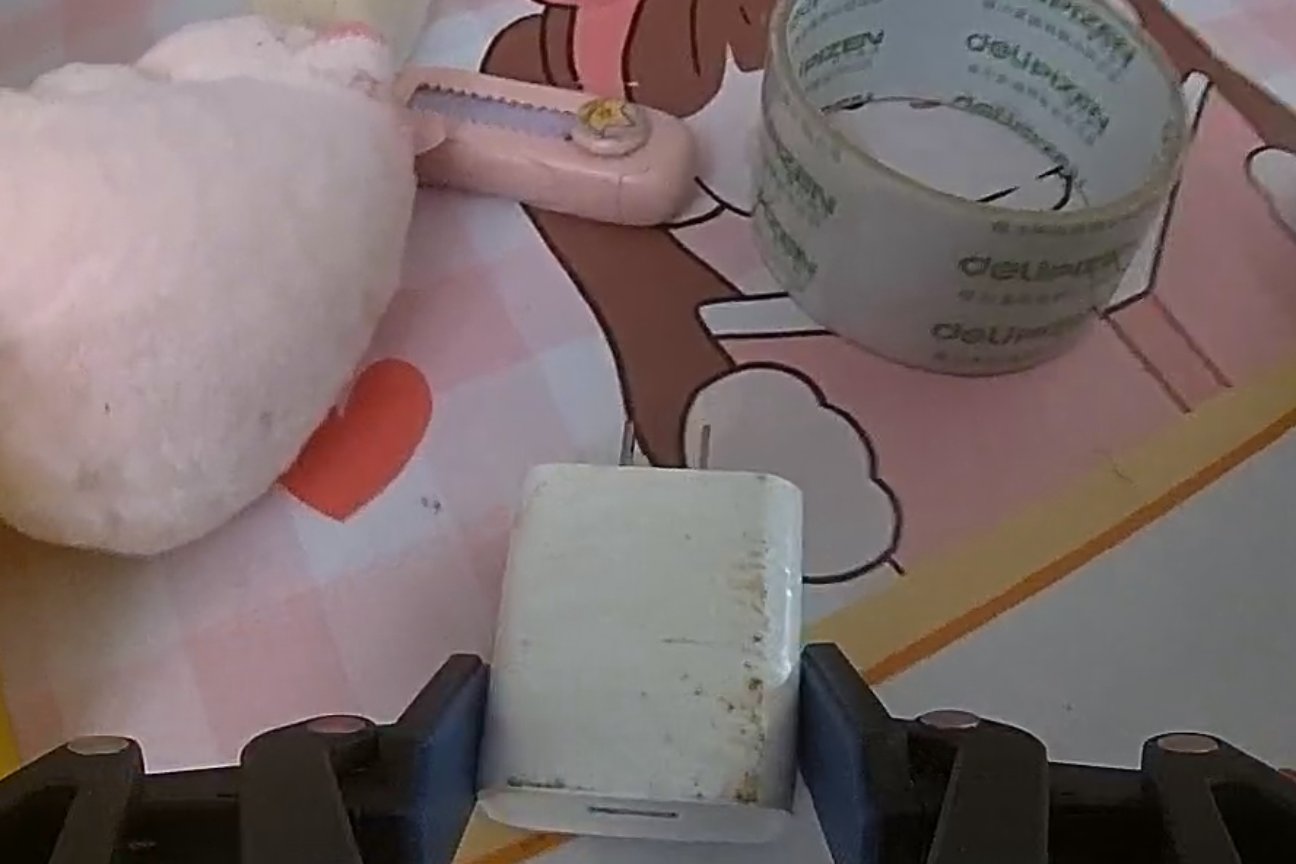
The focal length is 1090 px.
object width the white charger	40 mm
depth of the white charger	140 mm
